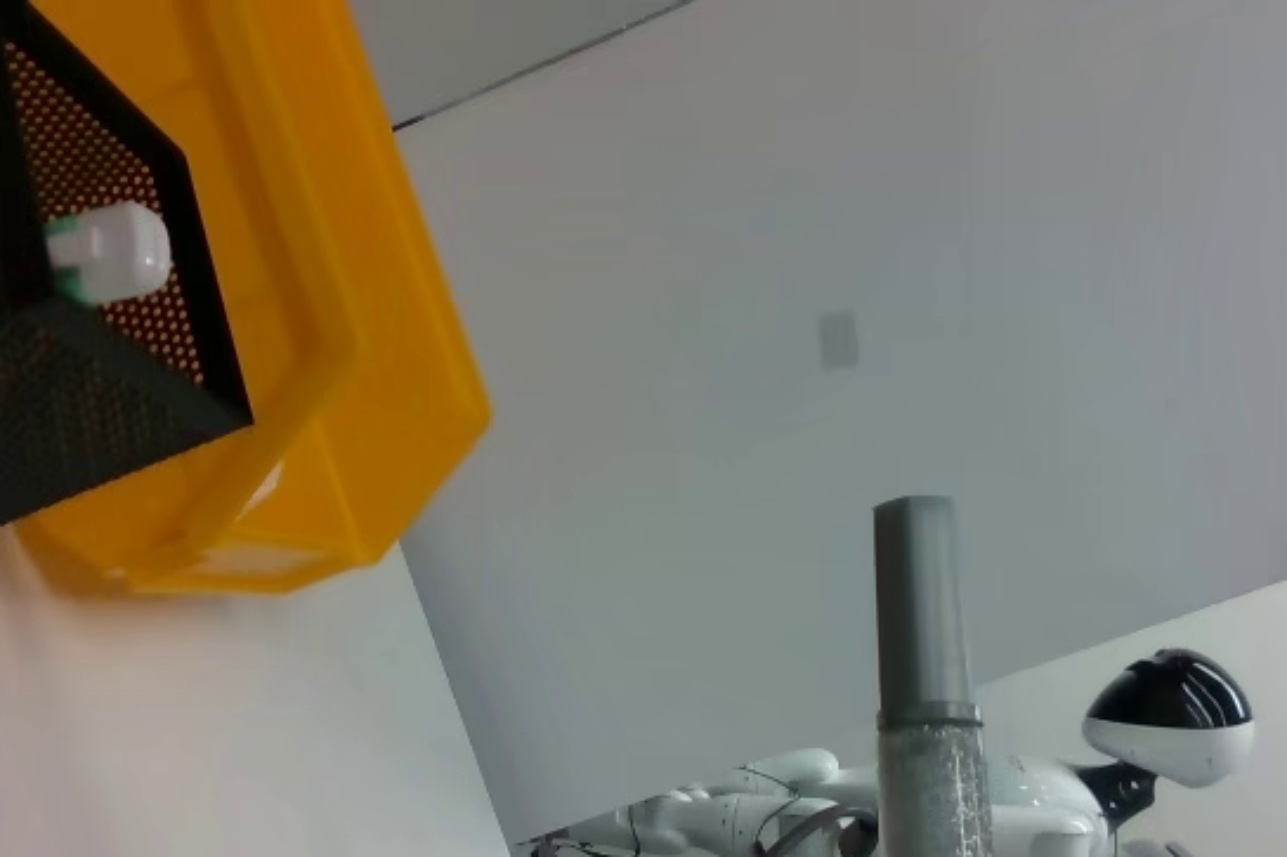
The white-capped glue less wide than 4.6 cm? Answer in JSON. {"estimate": true}
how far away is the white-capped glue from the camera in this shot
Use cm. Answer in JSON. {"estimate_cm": 24.7}
